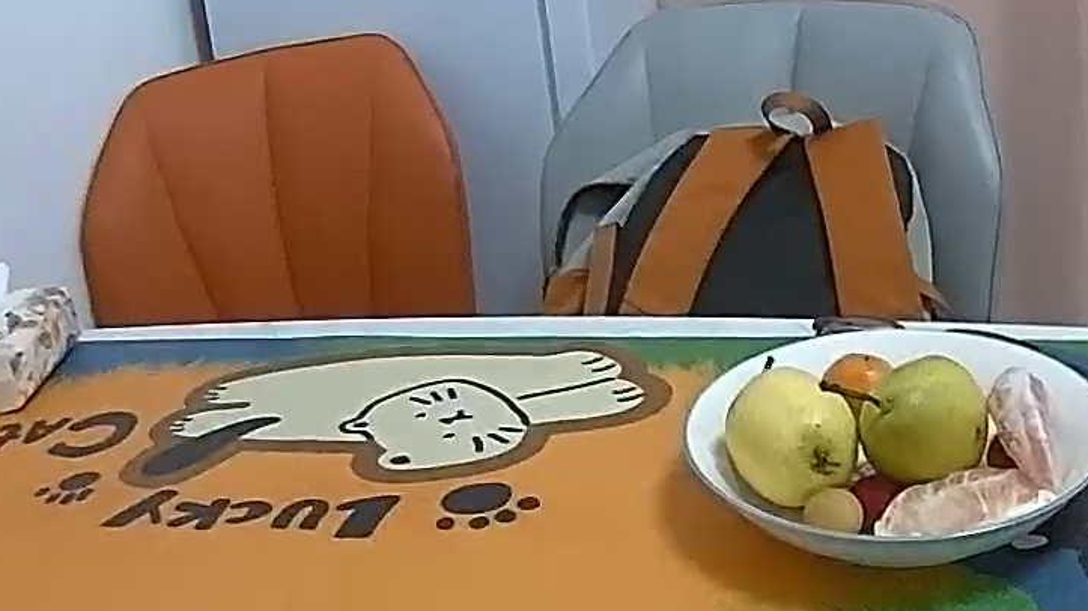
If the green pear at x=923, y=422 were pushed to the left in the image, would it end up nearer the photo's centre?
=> yes
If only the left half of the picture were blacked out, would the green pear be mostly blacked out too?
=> no
